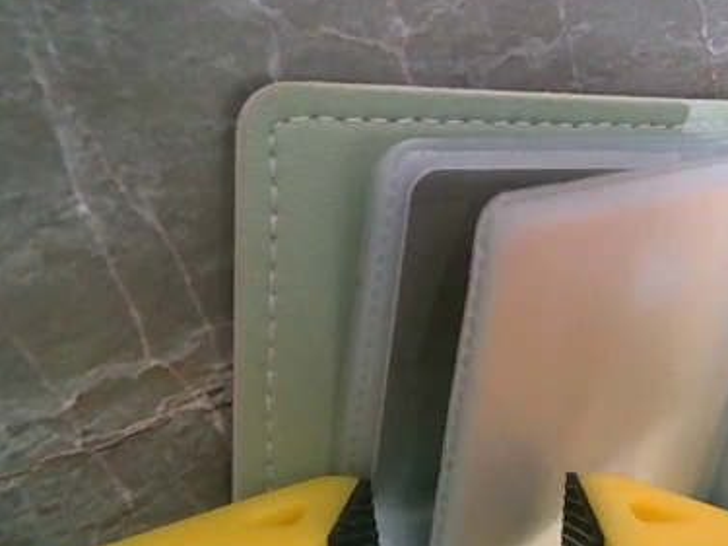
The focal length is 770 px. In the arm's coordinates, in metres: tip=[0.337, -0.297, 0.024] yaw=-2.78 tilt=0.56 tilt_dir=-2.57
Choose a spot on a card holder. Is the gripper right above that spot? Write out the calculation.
Card holder: pixel (299, 263)
Spot straight below the gripper: (445, 487)
Offset right in the picture ≈ -0.014 m
Offset up in the picture ≈ 0.031 m
Picture right, in the arm's axes = (cos(yaw), sin(yaw)) = (cos(-2.78), sin(-2.78)) = (-0.935, -0.354)
Picture up, in the arm's axes = (-sin(yaw), cos(yaw)) = (0.354, -0.935)
Move = offset right × picture right + offset up × picture up = -0.014 × (-0.935, -0.354) + 0.031 × (0.354, -0.935) = (0.024, -0.024) m
New position = tip + move = (0.337, -0.297) + (0.024, -0.024) = (0.361, -0.321) m
Distance to move = √(0.024² + (-0.024)²) = 0.034 m
Lined up (within 0.02 m)? 0.034 ≥ 0.02, so no
